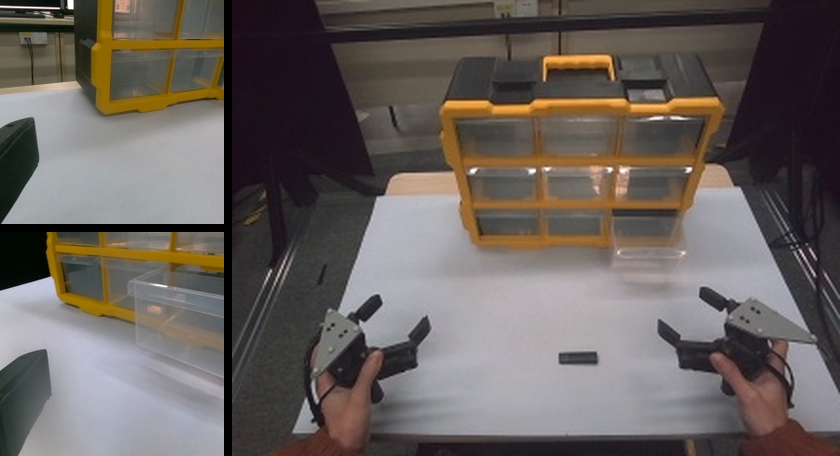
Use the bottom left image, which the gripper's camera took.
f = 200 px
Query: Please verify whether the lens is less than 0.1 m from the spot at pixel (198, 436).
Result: no
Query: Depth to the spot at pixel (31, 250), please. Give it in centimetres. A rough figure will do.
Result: 89 cm
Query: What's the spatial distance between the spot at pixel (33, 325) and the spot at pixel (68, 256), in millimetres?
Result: 140 mm
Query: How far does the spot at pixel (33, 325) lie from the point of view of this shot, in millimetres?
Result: 367 mm
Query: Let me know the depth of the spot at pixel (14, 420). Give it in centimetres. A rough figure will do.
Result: 7 cm
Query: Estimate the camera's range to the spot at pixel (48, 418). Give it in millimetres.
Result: 194 mm
